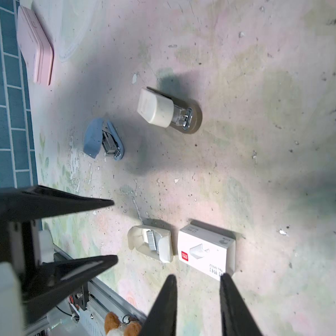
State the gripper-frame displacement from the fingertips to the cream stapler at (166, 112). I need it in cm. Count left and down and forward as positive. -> [2.1, -6.1, 9.5]
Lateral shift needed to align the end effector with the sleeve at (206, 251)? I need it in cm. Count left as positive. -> -1.1
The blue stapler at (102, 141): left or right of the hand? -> left
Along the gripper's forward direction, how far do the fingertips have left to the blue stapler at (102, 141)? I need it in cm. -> 17.9
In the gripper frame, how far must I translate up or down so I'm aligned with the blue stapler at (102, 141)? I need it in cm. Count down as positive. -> -1.3
